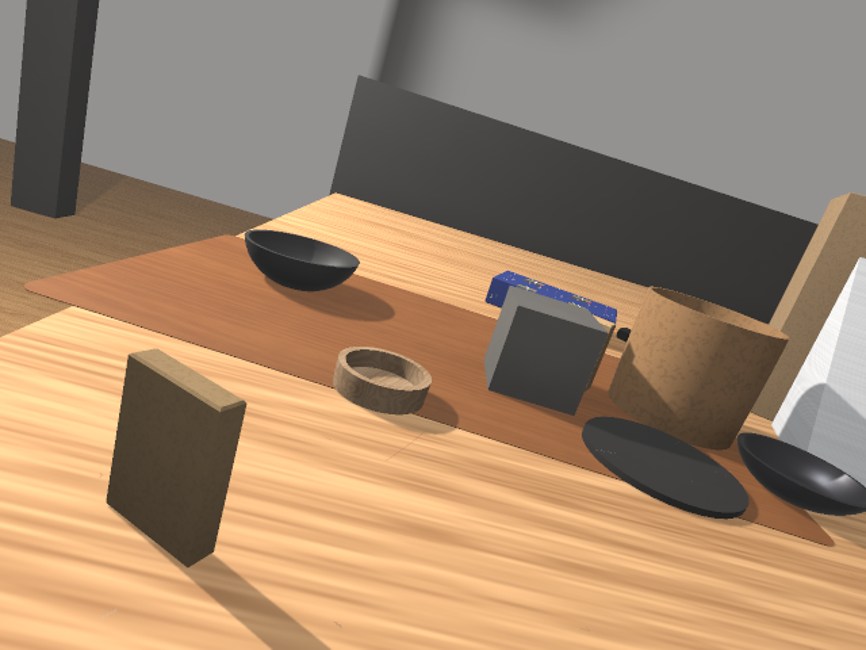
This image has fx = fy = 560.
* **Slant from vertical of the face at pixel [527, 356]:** 0 deg
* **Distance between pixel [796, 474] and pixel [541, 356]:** 7 inches
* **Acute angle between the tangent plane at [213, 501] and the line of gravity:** 0 deg
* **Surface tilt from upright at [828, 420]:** 35 deg
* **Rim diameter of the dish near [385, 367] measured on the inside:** 2 inches
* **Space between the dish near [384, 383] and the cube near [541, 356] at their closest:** 2 inches
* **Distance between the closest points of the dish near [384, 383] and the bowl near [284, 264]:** 4 inches
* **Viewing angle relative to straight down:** 74 deg
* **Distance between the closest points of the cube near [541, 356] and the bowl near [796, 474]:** 4 inches
